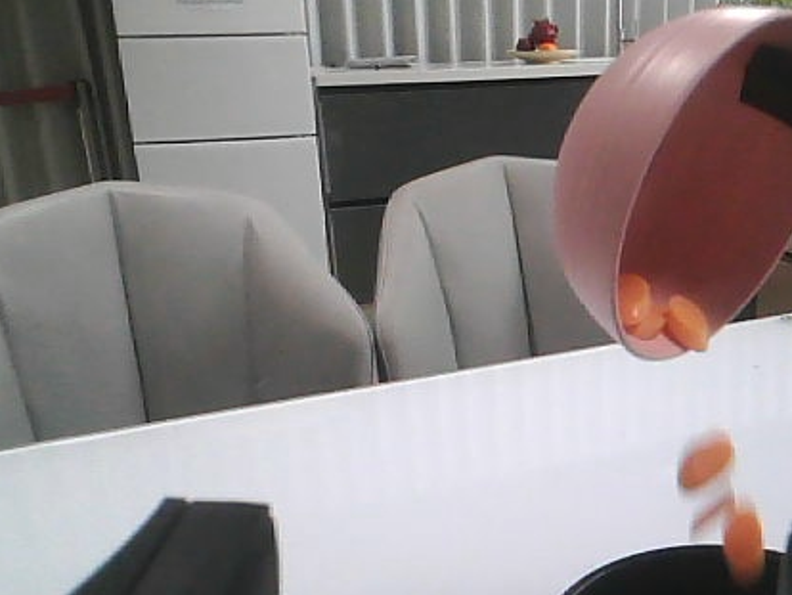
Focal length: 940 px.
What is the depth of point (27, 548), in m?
0.652
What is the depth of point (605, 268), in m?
0.310
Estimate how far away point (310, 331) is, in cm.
110.1
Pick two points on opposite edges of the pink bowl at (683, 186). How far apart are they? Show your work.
True size ≈ 12.2 cm
Opposite edges: (606, 328), (766, 8)
Size in the image = √((766 − 606)² + (328 − 8)²) = 358 px
